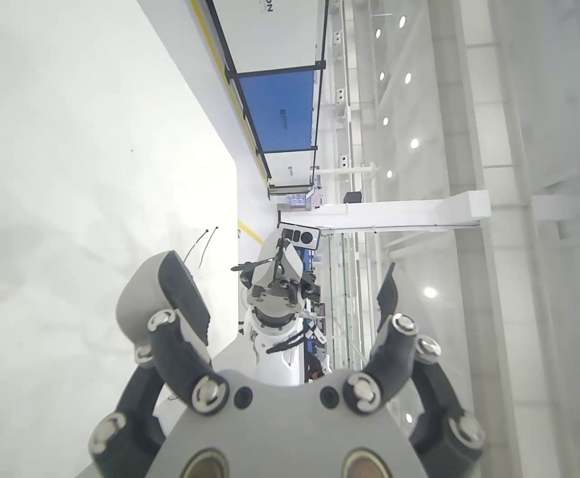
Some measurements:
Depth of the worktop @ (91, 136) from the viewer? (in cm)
Somewhere near 21 cm.
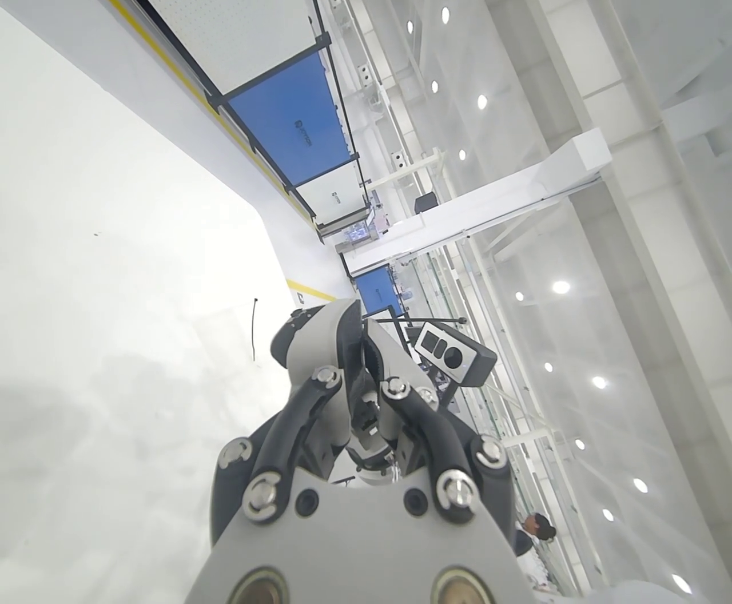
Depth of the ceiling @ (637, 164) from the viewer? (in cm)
Somewhere near 238 cm.
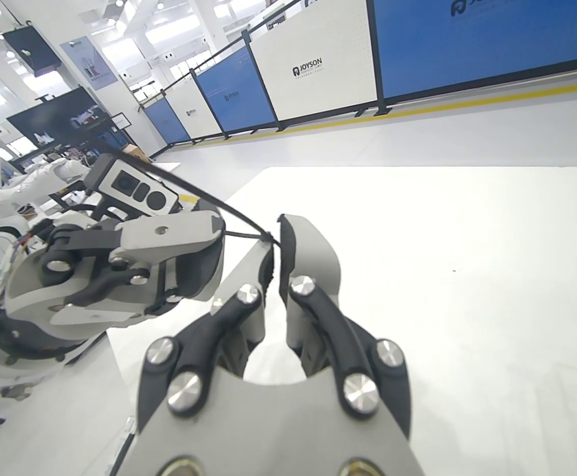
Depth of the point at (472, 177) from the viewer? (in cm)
Somewhere near 35 cm.
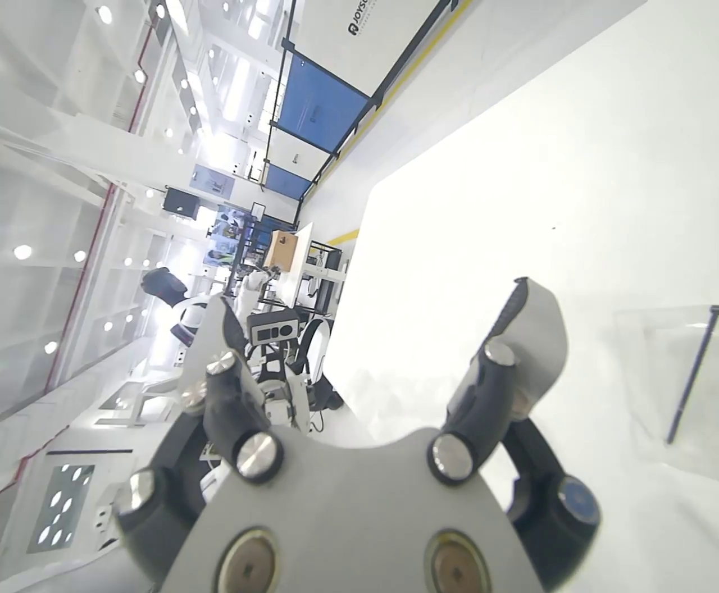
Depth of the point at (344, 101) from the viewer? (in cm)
Somewhere near 297 cm.
